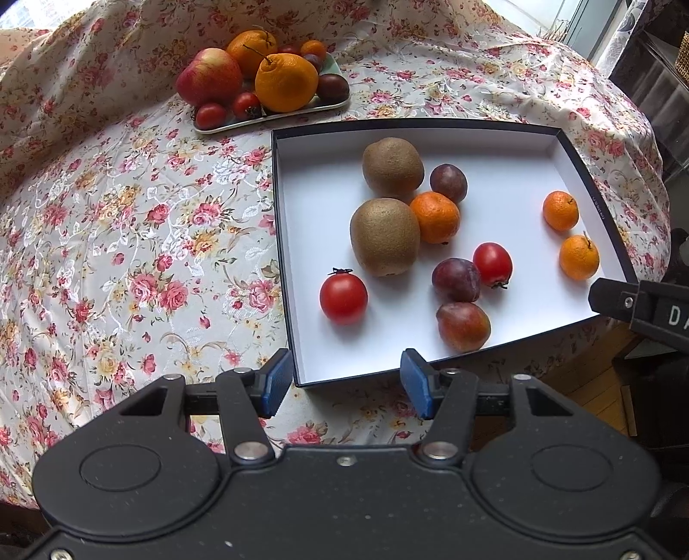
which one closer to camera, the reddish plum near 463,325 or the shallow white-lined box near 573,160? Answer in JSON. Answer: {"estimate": "reddish plum"}
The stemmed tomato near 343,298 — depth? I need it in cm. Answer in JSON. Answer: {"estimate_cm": 21.6}
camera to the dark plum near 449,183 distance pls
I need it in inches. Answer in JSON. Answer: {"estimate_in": 10.0}
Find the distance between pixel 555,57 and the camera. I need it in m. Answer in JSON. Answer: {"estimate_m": 0.369}
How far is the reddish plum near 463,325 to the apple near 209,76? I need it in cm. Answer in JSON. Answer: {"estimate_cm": 34.0}
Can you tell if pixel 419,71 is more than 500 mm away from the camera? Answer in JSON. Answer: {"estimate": false}
